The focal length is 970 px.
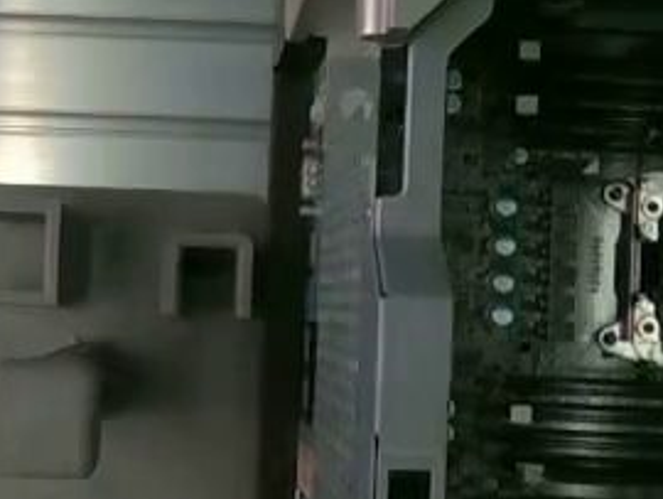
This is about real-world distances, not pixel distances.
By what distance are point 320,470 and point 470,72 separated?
16.8 cm

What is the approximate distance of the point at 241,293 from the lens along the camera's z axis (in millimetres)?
349

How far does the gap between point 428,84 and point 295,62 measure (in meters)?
0.130

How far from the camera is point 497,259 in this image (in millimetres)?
385

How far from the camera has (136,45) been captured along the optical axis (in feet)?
1.272

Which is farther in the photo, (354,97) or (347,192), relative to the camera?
(347,192)

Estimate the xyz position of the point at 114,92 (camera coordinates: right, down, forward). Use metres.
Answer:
(-0.088, -0.063, 0.385)

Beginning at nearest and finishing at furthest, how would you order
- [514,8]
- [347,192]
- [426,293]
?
[426,293]
[347,192]
[514,8]

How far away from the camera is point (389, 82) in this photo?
24.4 cm

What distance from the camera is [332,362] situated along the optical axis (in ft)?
0.988

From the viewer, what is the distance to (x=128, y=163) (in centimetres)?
38.4

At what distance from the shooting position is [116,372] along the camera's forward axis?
37.4 cm

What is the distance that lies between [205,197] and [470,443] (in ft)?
0.459

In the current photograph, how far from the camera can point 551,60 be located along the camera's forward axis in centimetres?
39.1

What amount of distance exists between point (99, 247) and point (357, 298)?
0.504ft

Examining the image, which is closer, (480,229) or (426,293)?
(426,293)

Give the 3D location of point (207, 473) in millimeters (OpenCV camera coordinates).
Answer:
(-49, 88, 377)

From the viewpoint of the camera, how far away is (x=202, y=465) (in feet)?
1.238

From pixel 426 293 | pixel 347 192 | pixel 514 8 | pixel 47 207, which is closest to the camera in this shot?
pixel 426 293

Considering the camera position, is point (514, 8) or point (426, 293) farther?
point (514, 8)

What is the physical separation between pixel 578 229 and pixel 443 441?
0.186 meters

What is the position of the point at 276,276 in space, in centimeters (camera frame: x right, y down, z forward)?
(-2.2, 1.1, 37.7)

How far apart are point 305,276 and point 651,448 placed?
15.0 cm
